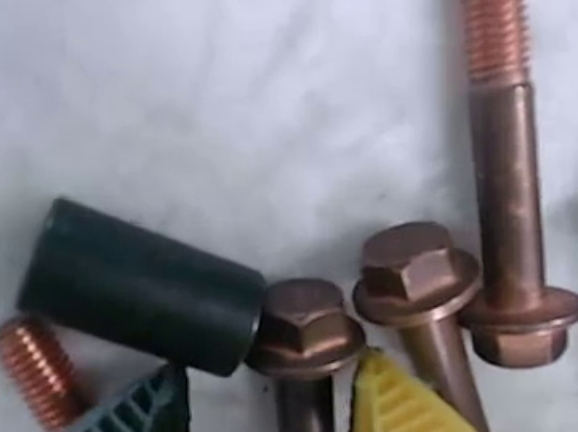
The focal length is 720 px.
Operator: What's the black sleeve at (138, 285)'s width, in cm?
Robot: ~1.9 centimeters
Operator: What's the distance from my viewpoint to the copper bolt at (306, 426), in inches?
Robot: ~4.9 inches
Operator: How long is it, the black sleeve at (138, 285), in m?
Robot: ~0.036 meters
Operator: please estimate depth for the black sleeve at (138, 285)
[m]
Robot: ~0.109 meters
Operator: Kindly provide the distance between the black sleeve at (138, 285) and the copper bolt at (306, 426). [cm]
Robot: ~4.1 centimeters
